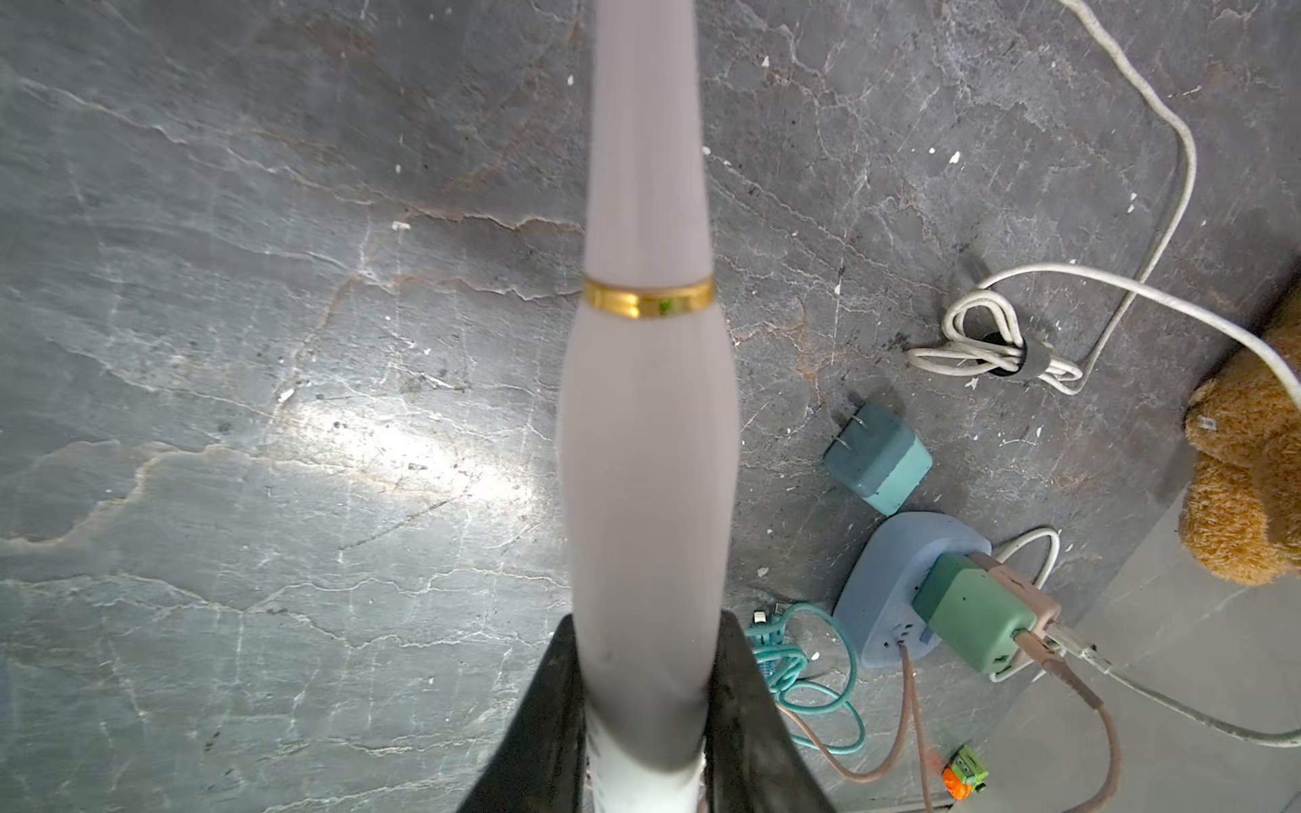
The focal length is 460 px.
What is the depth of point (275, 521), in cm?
15.0
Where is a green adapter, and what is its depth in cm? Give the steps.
Location: (964, 605)
Endpoints: (947, 641), (998, 583)
Size in the image = √((998 − 947)² + (641 − 583)²) = 77 px
Real size ≈ 4.2 cm
Distance = focal length × real size ÷ size in the image = 460 × 4.2 ÷ 77 = 25.1 cm
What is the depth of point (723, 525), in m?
0.065
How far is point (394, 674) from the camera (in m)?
0.190
